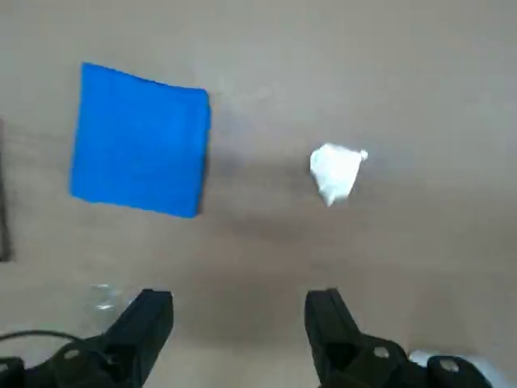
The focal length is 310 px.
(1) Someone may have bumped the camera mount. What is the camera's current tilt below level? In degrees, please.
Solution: 78
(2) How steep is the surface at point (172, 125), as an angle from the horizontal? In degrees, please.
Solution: 4
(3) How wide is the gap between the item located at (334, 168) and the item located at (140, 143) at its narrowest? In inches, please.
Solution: 5.9
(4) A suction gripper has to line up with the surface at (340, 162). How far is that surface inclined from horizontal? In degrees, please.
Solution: 16
